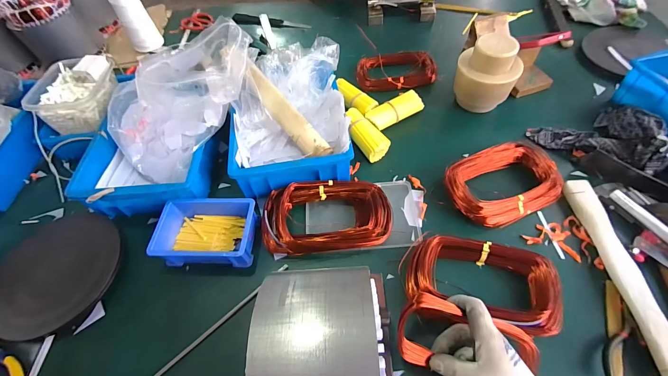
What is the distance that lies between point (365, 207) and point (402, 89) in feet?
1.086

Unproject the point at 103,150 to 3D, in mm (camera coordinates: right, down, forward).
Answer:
(-413, -67, 553)

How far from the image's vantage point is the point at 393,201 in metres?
0.528

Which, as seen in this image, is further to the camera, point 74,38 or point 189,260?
point 74,38

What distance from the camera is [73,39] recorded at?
787mm

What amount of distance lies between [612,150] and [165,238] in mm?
745

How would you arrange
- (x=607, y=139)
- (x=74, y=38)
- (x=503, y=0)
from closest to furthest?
(x=607, y=139) → (x=74, y=38) → (x=503, y=0)

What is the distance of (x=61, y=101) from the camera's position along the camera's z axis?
0.594m

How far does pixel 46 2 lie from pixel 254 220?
0.760 metres

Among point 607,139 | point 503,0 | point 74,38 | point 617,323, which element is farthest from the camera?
point 503,0

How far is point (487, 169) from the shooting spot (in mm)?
538

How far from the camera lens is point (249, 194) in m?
0.532

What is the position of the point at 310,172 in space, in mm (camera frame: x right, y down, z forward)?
(-40, -26, 514)

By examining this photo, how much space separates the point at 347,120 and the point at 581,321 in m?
0.431

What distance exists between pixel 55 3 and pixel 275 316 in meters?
0.949

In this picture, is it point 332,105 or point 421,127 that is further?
point 421,127

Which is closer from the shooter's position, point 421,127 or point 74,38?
point 421,127

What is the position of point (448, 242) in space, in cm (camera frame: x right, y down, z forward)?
(16.8, 8.0, 45.2)

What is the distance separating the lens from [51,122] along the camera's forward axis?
57.4 centimetres

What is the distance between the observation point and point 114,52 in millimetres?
895

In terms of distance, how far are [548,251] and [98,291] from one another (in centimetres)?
67.2

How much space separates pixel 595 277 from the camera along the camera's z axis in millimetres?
440

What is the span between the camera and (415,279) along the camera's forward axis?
434mm
